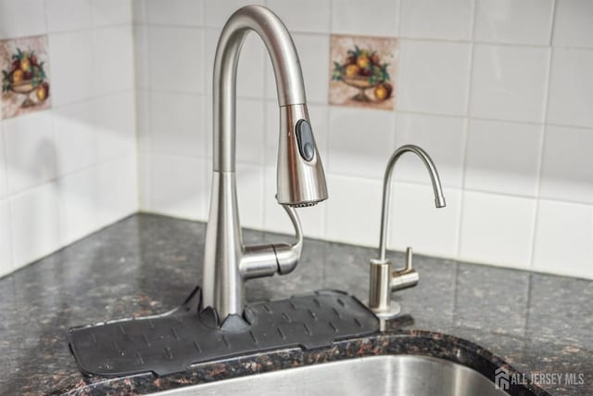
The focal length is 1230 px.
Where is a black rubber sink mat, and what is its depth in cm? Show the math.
Position in the image: (211, 340)
Edges: (72, 351), (372, 315)
Apparent size = sqrt((372 - 72)^2 + (351 - 315)^2) = 302 px
True size: about 37.4 cm
Depth = focal length * true size / apparent size = 1230 * 37.4 / 302 = 152.3 cm
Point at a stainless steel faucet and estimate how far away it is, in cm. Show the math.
Position in the image: (288, 170)
Edges: (235, 317), (269, 11)
Apparent size = sqrt((269 - 235)^2 + (317 - 11)^2) = 308 px
True size: about 36.7 cm
Depth = focal length * true size / apparent size = 1230 * 36.7 / 308 = 146.6 cm
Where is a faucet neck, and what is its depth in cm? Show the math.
Position in the image: (230, 70)
Edges: (215, 171), (271, 11)
Apparent size = sqrt((271 - 215)^2 + (171 - 11)^2) = 170 px
True size: about 19.6 cm
Depth = focal length * true size / apparent size = 1230 * 19.6 / 170 = 141.8 cm
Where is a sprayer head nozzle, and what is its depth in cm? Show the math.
Position in the image: (298, 160)
Edges: (293, 105), (304, 206)
Apparent size = sqrt((304 - 293)^2 + (206 - 105)^2) = 102 px
True size: about 11.3 cm
Depth = focal length * true size / apparent size = 1230 * 11.3 / 102 = 136.3 cm
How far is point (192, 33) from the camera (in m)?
1.855
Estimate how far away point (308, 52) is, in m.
1.788
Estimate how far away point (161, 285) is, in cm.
167.6
